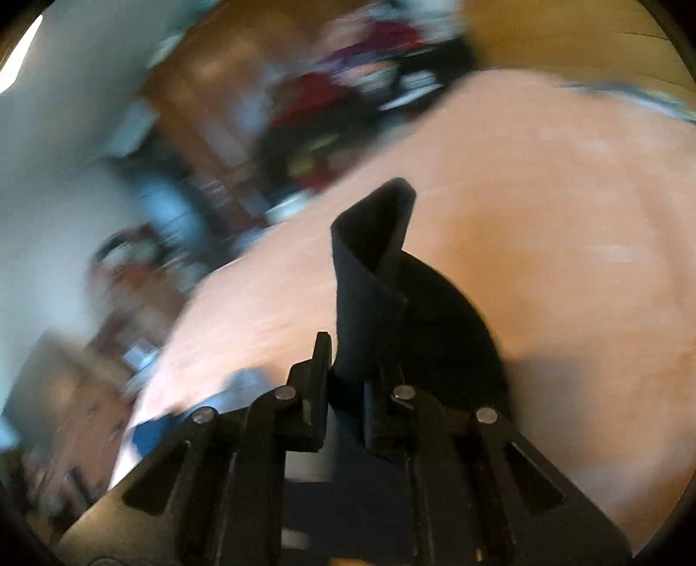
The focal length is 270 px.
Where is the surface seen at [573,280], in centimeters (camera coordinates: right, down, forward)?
(26.3, 0.2, 22.6)

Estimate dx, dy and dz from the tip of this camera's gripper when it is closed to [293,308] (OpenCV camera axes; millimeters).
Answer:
(-122, 34, 510)

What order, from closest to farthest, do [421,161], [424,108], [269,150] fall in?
[421,161]
[424,108]
[269,150]

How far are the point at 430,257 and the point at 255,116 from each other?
189.8 centimetres

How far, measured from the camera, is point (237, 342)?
68.7 centimetres

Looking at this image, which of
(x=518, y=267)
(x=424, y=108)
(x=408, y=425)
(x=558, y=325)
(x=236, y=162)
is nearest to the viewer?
(x=408, y=425)

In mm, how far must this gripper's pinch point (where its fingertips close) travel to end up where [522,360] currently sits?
212

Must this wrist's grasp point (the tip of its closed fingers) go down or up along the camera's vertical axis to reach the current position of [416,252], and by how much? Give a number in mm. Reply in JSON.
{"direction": "up", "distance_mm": 83}

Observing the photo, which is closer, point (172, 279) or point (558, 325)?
point (558, 325)

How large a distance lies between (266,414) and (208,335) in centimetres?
93.4

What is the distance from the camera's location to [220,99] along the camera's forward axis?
62.42 inches

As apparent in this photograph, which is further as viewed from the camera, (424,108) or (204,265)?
(204,265)

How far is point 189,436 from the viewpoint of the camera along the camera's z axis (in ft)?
0.174

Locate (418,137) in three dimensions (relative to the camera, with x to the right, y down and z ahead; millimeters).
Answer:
(277, -527, 881)

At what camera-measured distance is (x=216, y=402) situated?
52.5 centimetres

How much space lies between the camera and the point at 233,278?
3.771 feet

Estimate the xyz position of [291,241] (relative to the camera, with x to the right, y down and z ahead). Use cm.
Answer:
(-20.3, -14.1, 101.3)

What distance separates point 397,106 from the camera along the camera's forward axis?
1088mm

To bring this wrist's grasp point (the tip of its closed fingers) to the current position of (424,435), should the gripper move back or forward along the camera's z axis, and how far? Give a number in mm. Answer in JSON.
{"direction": "back", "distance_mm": 72}

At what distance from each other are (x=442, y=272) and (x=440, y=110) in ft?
2.793

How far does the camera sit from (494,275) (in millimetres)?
319

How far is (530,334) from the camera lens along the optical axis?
9.26 inches

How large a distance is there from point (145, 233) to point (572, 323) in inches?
109.15

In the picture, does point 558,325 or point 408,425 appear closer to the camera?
point 408,425

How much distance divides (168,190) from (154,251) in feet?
2.725

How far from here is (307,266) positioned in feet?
2.486

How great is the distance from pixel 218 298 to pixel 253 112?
4.762 feet
